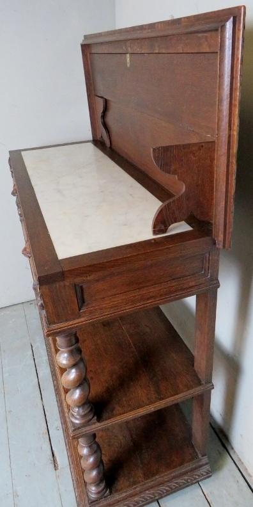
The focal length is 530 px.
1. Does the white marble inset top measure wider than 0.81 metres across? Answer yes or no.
No.
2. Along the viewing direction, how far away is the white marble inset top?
About 1.82 metres from the camera.
